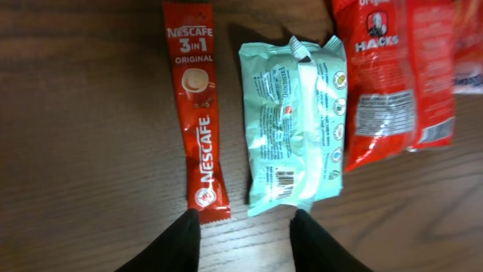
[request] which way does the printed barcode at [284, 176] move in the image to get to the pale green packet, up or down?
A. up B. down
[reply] A.
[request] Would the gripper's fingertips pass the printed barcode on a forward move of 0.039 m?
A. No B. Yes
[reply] A.
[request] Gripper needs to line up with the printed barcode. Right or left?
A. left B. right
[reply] B.
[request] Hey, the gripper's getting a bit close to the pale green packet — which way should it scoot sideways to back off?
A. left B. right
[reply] A.
